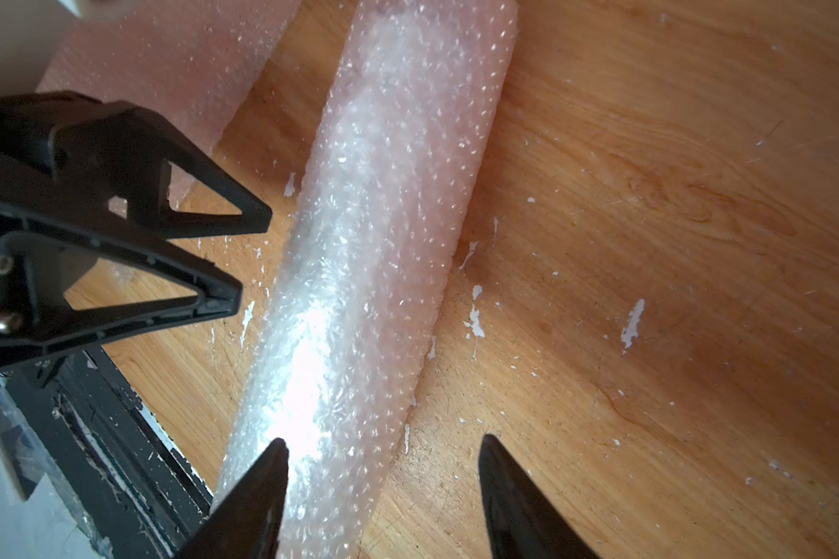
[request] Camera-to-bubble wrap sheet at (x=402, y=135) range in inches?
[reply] ~5.8 inches
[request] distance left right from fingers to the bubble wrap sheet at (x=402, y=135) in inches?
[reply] 0.3 inches to the right
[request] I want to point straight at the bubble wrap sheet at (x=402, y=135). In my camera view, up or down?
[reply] up
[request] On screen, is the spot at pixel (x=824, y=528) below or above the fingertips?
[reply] below
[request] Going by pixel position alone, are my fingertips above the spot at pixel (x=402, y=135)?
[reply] no
